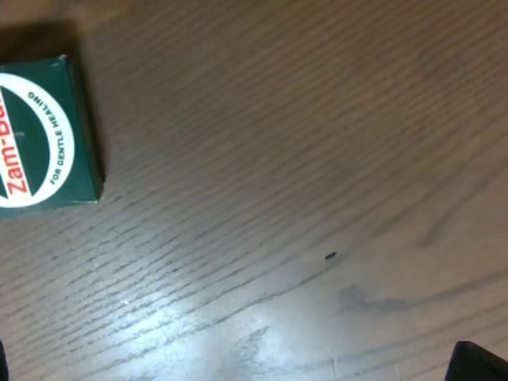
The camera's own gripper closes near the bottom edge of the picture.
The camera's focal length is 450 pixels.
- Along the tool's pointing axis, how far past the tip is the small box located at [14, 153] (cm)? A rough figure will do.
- 10 cm more.
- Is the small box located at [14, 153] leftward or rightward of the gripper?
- Left, judging by the image.
